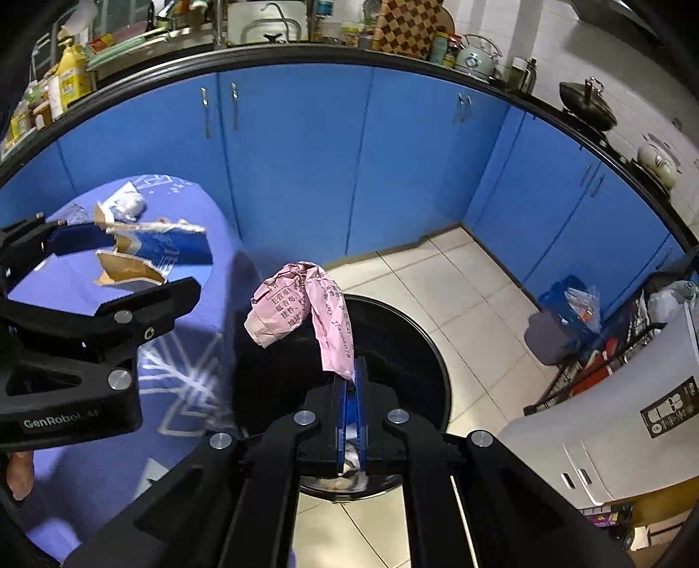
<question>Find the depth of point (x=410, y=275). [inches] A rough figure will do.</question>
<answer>43 in.</answer>
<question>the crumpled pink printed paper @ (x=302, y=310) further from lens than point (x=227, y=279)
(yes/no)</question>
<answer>No.</answer>
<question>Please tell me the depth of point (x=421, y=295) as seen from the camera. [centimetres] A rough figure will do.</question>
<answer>103 cm.</answer>
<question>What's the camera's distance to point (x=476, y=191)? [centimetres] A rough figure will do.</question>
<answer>115 cm.</answer>
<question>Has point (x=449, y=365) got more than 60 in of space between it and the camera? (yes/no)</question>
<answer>No.</answer>
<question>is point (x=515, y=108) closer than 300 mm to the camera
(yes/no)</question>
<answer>No.</answer>
